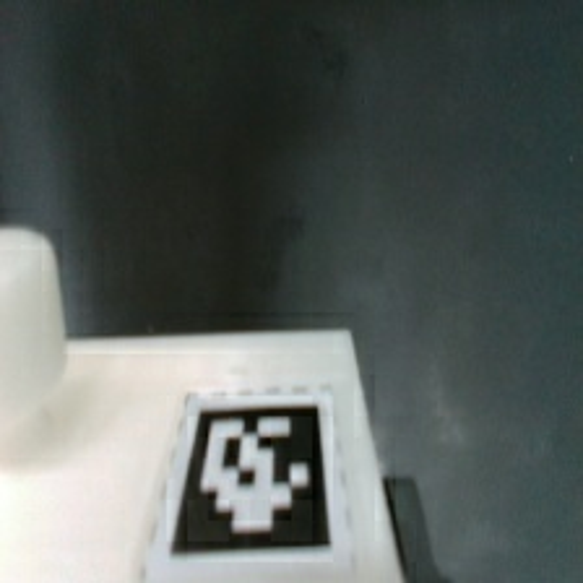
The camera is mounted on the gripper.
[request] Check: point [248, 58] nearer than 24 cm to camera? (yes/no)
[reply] Yes
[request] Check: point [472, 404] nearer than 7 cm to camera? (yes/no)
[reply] No
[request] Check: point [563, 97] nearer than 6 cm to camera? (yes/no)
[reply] No
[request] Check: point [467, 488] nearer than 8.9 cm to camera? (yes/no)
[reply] No
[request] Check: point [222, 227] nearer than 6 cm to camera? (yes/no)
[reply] No
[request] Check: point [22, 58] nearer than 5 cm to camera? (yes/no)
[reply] No
